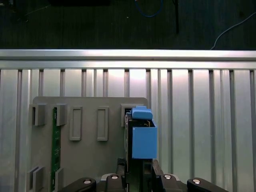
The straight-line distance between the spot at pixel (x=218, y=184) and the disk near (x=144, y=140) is 0.26 m.
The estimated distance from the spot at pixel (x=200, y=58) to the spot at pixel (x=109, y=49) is 0.91 m.
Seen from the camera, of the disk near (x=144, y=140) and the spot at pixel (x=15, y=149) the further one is the spot at pixel (x=15, y=149).
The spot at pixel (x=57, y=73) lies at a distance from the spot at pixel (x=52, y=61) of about 0.03 m.
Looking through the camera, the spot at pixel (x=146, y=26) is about 1.14 m away.
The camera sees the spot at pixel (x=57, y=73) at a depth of 0.29 m.
